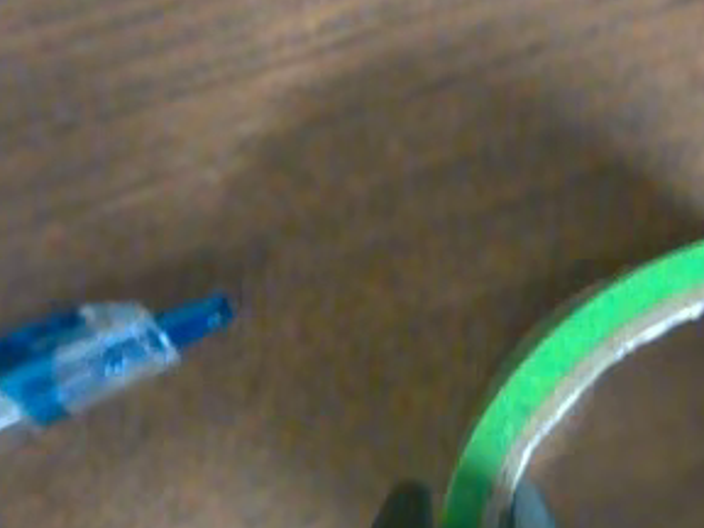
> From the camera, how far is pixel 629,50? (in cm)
The depth is 13.8 centimetres.
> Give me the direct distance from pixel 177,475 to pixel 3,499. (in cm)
Looks like 2.8 centimetres.
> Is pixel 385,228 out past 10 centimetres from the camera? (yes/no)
Yes
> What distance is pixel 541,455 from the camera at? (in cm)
I'd say 13.8 centimetres.
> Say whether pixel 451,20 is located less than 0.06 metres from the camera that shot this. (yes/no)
No
